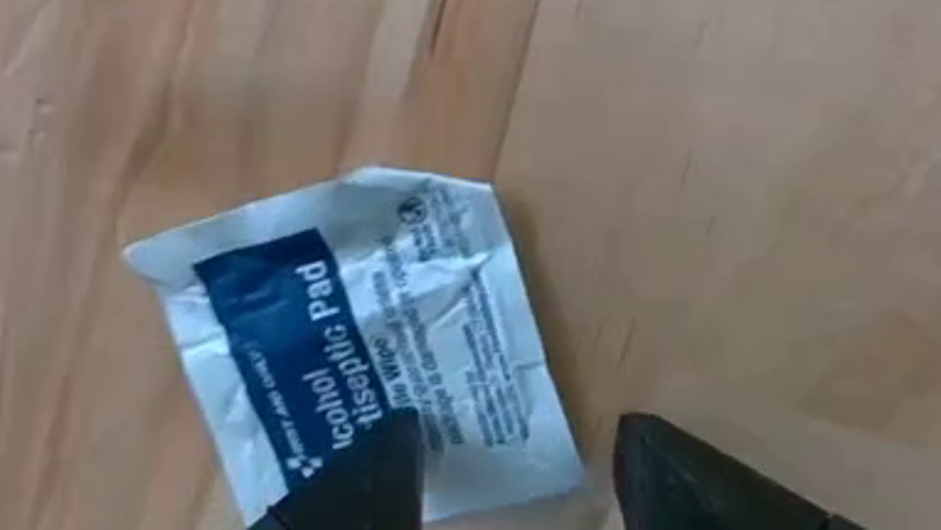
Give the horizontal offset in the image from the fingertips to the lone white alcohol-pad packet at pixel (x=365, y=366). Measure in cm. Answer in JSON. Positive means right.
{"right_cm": -2.3}
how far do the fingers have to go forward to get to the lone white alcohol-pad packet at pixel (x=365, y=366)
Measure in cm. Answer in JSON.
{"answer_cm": 0.9}
